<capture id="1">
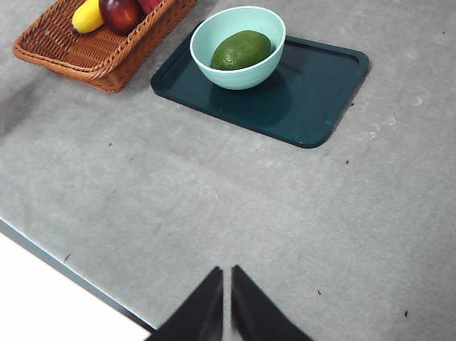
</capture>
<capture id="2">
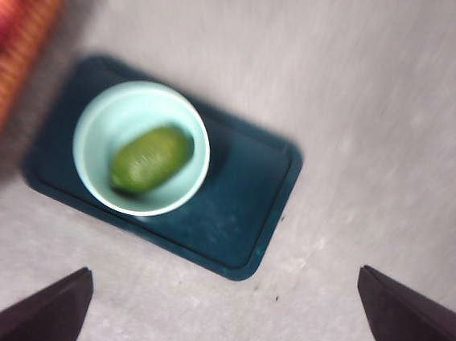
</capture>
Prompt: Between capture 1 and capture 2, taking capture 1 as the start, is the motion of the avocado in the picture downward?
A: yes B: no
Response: A

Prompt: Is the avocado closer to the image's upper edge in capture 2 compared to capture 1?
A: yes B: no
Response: B

